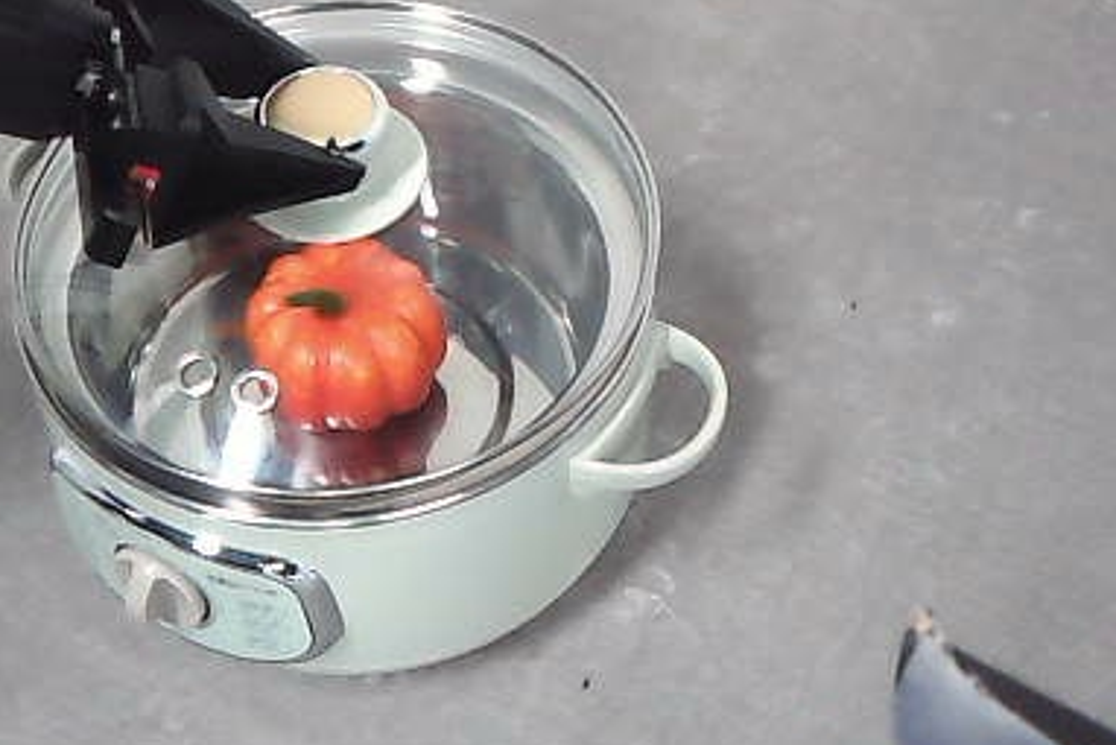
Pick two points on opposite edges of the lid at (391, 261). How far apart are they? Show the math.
True size ≈ 24.0 cm
Edge pixels: (18, 261), (652, 261)
Size in the image = 652 − 18 = 634 px
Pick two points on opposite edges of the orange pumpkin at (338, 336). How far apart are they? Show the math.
True size ≈ 7.1 cm
Edge pixels: (271, 370), (431, 291)
Size in the image = √((431 − 271)² + (370 − 291)²) = 178 px
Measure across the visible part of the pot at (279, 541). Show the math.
True size ≈ 23.0 cm
Edge pixels: (53, 448), (657, 227)
Size in the image = √((657 − 53)² + (448 − 227)²) = 643 px
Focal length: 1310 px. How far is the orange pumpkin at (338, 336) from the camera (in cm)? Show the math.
Depth = focal length × true size / size in the image = 1310 × 7.1 / 178 = 52.3 cm
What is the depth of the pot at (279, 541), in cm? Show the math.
Depth = focal length × true size / size in the image = 1310 × 23.0 / 643 = 46.9 cm
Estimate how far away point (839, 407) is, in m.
0.607
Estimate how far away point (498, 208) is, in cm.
56.1
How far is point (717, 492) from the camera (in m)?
0.583
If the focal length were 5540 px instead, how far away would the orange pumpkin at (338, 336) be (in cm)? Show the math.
Depth = focal length × true size / size in the image = 5540 × 7.1 / 178 = 221.0 cm
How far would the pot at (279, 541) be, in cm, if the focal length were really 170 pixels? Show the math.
Depth = focal length × true size / size in the image = 170 × 23.0 / 643 = 6.1 cm
